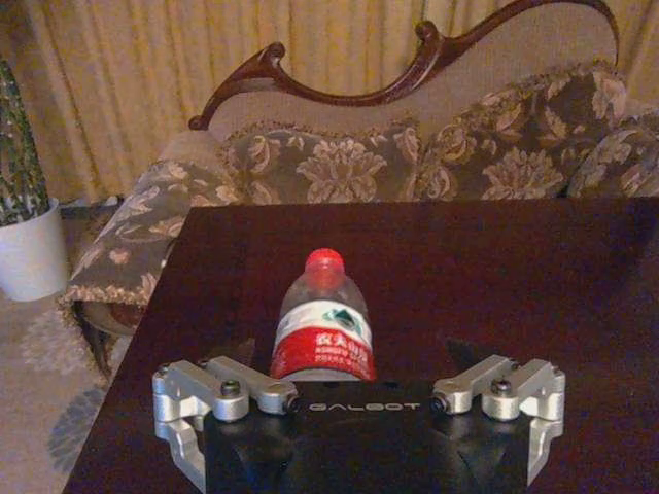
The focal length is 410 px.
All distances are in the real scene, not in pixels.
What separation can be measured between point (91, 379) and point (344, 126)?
1221 mm

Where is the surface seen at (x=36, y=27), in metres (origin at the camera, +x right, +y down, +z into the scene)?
(-1.286, -0.982, 1.761)

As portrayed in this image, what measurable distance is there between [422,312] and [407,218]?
0.166 m

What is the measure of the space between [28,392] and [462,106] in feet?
5.789

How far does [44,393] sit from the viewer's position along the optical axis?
124.9 centimetres

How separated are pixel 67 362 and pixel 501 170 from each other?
5.359 ft

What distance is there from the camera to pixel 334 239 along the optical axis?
450 millimetres

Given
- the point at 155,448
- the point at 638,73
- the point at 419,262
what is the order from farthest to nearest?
the point at 638,73 > the point at 419,262 > the point at 155,448

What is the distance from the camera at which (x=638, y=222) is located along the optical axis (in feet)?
1.609

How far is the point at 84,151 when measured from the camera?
205.7 cm

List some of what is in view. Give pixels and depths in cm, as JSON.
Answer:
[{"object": "bottle", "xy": [322, 329], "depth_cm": 23.9}]

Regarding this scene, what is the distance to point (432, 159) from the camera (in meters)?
1.455

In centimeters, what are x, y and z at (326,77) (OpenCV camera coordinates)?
(-1.9, -88.0, 204.1)

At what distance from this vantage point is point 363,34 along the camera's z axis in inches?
76.89

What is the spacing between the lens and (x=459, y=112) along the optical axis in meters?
1.515

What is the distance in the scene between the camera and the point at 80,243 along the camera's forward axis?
1968 millimetres

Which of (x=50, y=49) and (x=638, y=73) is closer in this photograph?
(x=50, y=49)

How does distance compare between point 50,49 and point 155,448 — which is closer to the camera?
point 155,448
